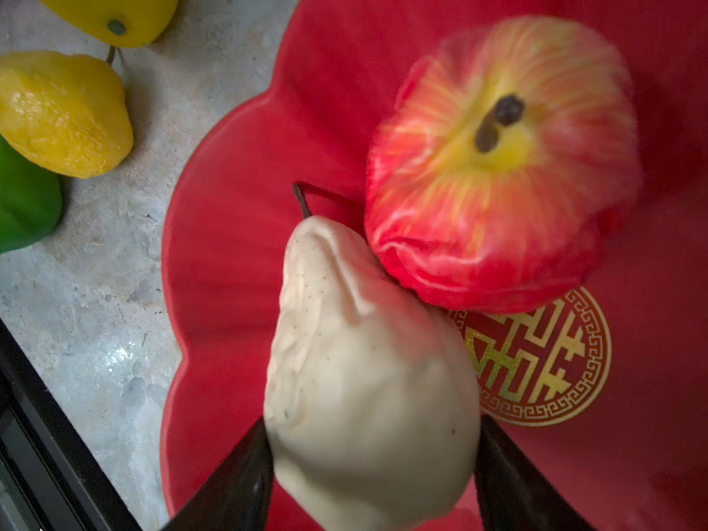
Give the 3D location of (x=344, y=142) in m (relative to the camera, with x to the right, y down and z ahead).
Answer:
(-0.003, -0.042, 0.107)

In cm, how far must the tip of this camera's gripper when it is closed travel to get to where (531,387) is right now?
6.6

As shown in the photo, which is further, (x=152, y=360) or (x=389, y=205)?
(x=152, y=360)

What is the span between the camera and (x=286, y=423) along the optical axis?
75 millimetres

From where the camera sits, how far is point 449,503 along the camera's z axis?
0.072 metres

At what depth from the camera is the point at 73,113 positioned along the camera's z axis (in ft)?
0.475

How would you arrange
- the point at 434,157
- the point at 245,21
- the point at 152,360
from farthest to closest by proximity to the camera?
the point at 152,360
the point at 245,21
the point at 434,157

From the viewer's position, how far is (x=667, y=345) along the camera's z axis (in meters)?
0.098

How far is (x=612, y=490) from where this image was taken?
0.340 feet

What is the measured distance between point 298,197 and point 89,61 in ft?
0.476

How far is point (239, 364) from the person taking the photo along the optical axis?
11.4cm

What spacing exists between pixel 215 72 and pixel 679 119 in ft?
0.657

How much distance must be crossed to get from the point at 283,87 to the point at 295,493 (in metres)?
0.107

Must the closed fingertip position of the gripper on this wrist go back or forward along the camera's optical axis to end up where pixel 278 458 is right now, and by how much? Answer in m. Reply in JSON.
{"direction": "back", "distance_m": 0.017}

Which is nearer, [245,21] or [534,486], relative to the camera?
[534,486]

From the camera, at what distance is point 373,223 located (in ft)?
0.232

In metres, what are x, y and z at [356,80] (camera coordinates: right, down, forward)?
(0.001, -0.059, 0.100)

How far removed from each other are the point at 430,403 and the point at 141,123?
0.691ft

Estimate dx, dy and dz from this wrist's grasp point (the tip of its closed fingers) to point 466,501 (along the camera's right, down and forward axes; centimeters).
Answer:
(4.1, 4.0, 2.5)

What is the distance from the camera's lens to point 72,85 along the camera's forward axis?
0.144 meters

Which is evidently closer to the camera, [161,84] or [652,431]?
[652,431]

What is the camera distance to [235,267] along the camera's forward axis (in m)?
0.115

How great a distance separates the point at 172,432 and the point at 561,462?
141mm

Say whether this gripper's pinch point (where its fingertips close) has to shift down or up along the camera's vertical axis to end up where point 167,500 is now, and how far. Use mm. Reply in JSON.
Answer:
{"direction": "down", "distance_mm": 25}

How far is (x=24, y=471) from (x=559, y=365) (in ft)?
1.046

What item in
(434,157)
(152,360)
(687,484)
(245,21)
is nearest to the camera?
(434,157)

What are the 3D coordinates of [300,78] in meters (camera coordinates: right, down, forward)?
(-0.016, -0.056, 0.095)
